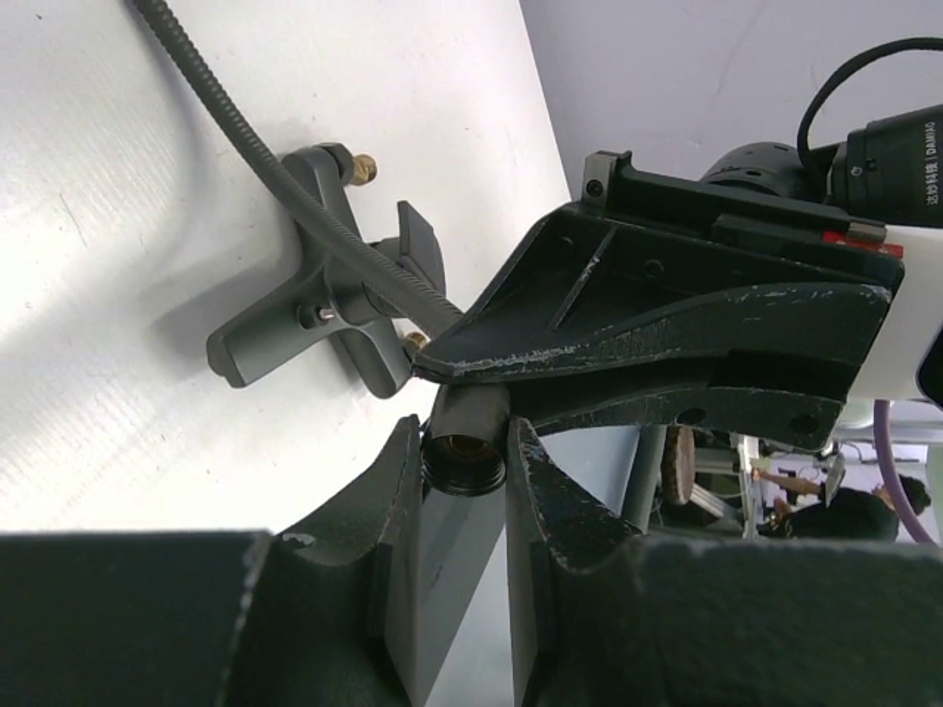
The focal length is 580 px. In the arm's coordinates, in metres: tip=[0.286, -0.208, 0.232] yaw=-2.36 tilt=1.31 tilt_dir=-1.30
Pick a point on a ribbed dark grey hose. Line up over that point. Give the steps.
Ribbed dark grey hose: pixel (414, 287)
Going straight down, the gripper lands at: (44, 428)
Gap right in the image ~ 0.021 m
Gap up in the image ~ 0.045 m
Image right, in the arm's axes = (cos(yaw), sin(yaw)) = (cos(-2.36), sin(-2.36)) = (-0.710, -0.704)
Image up, in the arm's axes = (-sin(yaw), cos(yaw)) = (0.704, -0.710)
Move = gap right * image right + gap up * image up = 0.021 * (-0.710, -0.704) + 0.045 * (0.704, -0.710) = (0.017, -0.047) m
New position = tip + move = (0.286, -0.208) + (0.017, -0.047) = (0.303, -0.255) m
Length of the move = sqrt(0.017**2 + (-0.047)**2) = 0.050 m
Lined up to begin with (within 0.02 m)? 0.050 >= 0.02, so no
